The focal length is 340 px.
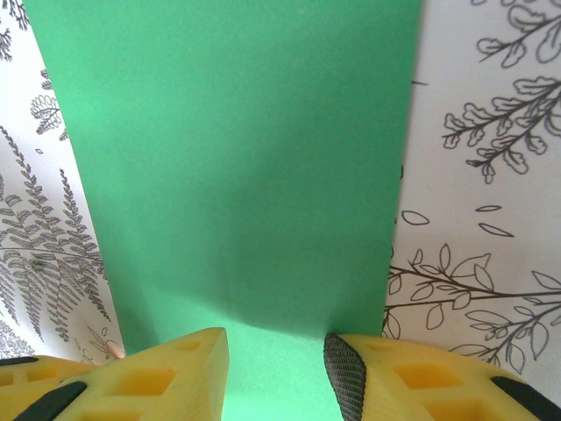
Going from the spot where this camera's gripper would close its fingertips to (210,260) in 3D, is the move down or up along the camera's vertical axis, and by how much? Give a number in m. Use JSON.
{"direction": "up", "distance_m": 0.022}

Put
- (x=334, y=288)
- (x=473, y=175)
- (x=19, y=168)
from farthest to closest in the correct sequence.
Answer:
(x=19, y=168) > (x=334, y=288) > (x=473, y=175)

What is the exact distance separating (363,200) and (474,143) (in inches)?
0.89

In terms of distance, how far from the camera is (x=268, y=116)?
72 millimetres

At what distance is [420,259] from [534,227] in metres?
0.021

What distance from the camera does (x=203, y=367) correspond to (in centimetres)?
6.7

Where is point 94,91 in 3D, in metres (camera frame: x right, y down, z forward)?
(-0.050, -0.031, 0.090)

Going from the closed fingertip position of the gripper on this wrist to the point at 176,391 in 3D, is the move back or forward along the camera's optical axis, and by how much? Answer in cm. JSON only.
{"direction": "back", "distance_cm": 3.4}

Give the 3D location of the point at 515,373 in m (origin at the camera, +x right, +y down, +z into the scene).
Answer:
(0.049, 0.035, 0.072)

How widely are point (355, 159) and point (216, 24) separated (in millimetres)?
39

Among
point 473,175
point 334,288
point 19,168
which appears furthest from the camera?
point 19,168

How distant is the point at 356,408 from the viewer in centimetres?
7.9

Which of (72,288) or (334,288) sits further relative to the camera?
(72,288)

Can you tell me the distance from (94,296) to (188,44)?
4.12 inches

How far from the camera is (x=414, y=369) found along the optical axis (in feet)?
0.235

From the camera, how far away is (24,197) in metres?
0.125

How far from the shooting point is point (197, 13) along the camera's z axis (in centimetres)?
7.0

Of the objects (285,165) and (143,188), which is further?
(143,188)

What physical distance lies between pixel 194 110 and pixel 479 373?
0.080 meters

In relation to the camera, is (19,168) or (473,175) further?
(19,168)

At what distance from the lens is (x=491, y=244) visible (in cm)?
6.4

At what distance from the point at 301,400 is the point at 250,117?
85 mm

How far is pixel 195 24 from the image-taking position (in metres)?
0.071

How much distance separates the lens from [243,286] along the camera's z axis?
0.095 metres

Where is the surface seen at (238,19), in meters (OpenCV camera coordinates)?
(-0.009, -0.037, 0.067)

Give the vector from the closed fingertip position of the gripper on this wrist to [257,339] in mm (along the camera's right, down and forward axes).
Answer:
(-9, 3, 8)

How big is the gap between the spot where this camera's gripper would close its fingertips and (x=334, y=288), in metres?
0.023
